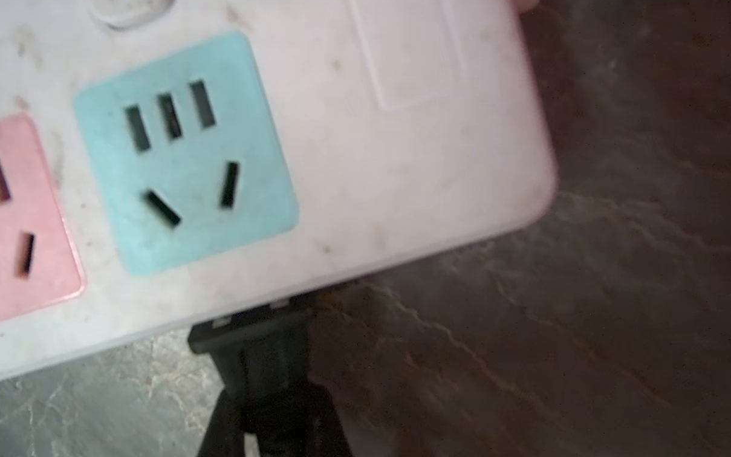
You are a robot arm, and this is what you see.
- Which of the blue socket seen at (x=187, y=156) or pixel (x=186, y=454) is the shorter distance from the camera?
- Pretty sure it's the blue socket seen at (x=187, y=156).
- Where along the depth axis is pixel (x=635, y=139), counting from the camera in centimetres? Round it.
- Pixel (x=635, y=139) sits about 11 cm away.
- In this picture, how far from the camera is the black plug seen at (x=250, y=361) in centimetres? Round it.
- The depth is 8 cm.
